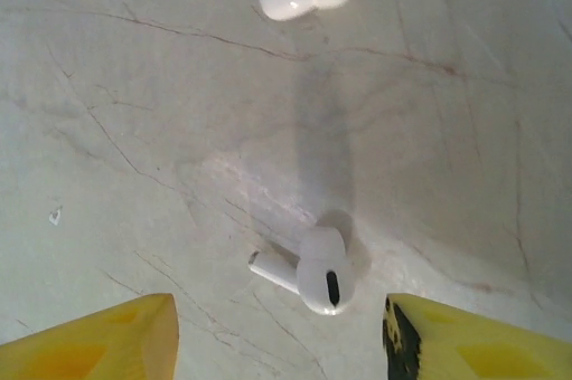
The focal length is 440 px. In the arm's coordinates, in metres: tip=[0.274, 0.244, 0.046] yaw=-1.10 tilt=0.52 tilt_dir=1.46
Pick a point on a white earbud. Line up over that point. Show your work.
White earbud: pixel (317, 273)
Spot straight below the gripper: (321, 267)
Gap right in the image ≈ -0.001 m
Gap up in the image ≈ -0.002 m
Image right, in the arm's axes = (cos(yaw), sin(yaw)) = (cos(-1.10), sin(-1.10)) = (0.454, -0.891)
Image up, in the arm's axes = (-sin(yaw), cos(yaw)) = (0.891, 0.454)
Move = gap right × image right + gap up × image up = -0.001 × (0.454, -0.891) + (-0.002) × (0.891, 0.454) = (-0.002, 0.000) m
Goal = tip + move = (0.274, 0.244) + (-0.002, 0.000) = (0.272, 0.244) m
Length of the move = √((-0.002)² + 0.000²) = 0.002 m
Lined up to begin with (within 0.02 m)? 0.002 < 0.02, so yes
